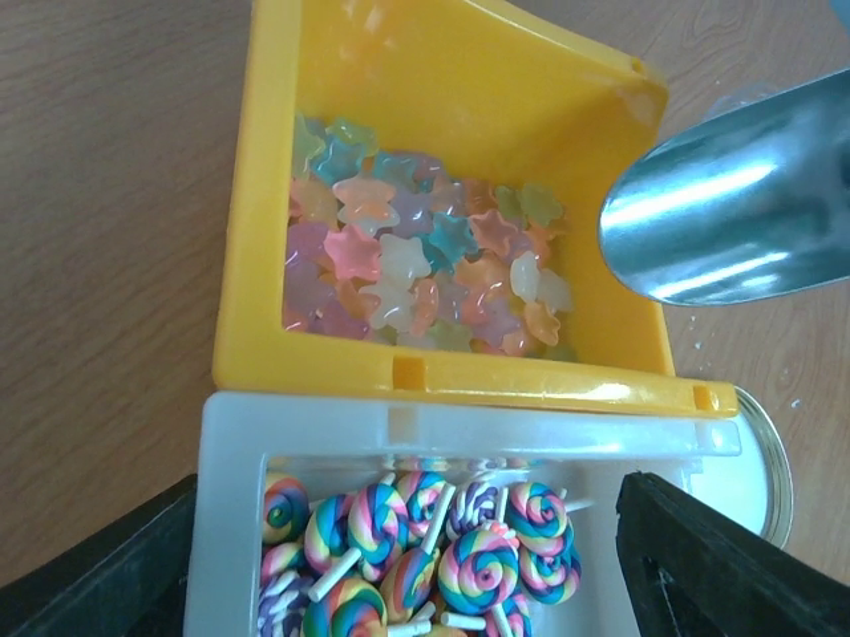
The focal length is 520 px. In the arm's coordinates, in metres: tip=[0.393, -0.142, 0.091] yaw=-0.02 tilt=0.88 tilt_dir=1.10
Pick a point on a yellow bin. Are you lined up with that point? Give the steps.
Yellow bin: at (480, 85)
Where the gripper would land if it went straight down: (320, 505)
Error right in the image ≈ 0.034 m
Error up in the image ≈ 0.135 m
Image right, in the arm's axes = (cos(yaw), sin(yaw)) = (cos(-0.02), sin(-0.02)) = (1.000, -0.020)
Image up, in the arm's axes = (-sin(yaw), cos(yaw)) = (0.020, 1.000)
Move = error right × image right + error up × image up = 0.034 × (1.000, -0.020) + 0.135 × (0.020, 1.000) = (0.037, 0.134) m
Goal = tip + move = (0.393, -0.142) + (0.037, 0.134) = (0.430, -0.008) m
Distance to move = √(0.037² + 0.134²) = 0.139 m
Lined up (within 0.02 m)? 0.139 ≥ 0.02, so no
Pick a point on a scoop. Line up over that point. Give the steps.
Scoop: at (733, 212)
Where the gripper would land if it went straight down: (320, 505)
Error right in the image ≈ 0.092 m
Error up in the image ≈ 0.080 m
Image right, in the arm's axes = (cos(yaw), sin(yaw)) = (cos(-0.02), sin(-0.02)) = (1.000, -0.020)
Image up, in the arm's axes = (-sin(yaw), cos(yaw)) = (0.020, 1.000)
Move = error right × image right + error up × image up = 0.092 × (1.000, -0.020) + 0.080 × (0.020, 1.000) = (0.094, 0.078) m
Goal = tip + move = (0.393, -0.142) + (0.094, 0.078) = (0.487, -0.064) m
Distance to move = √(0.094² + 0.078²) = 0.122 m
Already lined up (within 0.02 m)? 0.122 ≥ 0.02, so no
